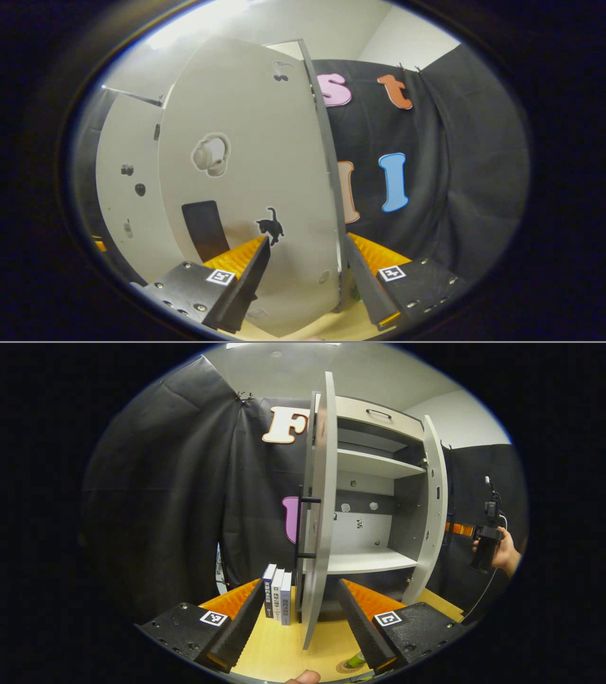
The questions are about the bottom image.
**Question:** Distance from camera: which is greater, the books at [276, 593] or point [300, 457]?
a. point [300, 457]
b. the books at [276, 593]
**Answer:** a

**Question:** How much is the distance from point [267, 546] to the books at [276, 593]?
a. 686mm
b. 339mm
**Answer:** b

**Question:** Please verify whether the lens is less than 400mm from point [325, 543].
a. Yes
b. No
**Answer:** a

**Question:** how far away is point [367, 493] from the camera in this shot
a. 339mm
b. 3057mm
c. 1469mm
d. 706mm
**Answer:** d

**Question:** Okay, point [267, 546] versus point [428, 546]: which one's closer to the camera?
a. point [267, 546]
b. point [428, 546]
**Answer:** b

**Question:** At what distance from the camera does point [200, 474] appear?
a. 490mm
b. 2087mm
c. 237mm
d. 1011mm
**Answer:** a

